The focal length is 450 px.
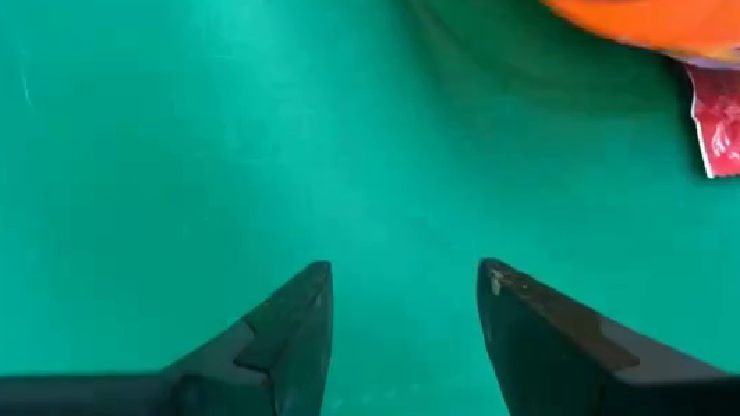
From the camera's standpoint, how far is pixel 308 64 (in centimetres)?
18.8

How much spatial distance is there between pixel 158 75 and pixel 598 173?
0.18 metres

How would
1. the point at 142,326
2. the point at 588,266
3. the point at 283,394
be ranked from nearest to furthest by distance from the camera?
1. the point at 283,394
2. the point at 142,326
3. the point at 588,266

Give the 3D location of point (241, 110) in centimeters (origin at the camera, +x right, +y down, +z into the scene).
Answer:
(-5.1, -3.9, 18.0)

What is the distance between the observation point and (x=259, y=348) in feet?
0.21

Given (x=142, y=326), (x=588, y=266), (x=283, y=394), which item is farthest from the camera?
(x=588, y=266)

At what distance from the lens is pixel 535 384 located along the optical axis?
0.256ft

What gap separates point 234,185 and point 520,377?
0.411 feet

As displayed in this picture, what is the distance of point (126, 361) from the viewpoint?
15.2 centimetres

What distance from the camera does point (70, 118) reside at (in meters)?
0.17

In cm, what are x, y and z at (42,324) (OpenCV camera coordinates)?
(-11.3, 4.0, 15.2)

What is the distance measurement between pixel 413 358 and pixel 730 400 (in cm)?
12.7

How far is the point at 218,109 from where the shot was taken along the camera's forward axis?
17.9 cm

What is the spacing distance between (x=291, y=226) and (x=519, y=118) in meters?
0.10

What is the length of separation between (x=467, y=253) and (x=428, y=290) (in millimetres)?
21

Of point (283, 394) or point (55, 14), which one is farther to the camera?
point (55, 14)

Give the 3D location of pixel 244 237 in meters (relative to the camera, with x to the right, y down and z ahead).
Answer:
(-0.047, 0.011, 0.167)

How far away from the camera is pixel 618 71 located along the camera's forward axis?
20.3cm

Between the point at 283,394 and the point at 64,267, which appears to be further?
the point at 64,267

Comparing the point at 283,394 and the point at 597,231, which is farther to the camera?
the point at 597,231

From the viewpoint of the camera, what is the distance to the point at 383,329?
164 millimetres

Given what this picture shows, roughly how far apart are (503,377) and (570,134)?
13.4 cm

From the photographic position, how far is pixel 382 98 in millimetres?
188
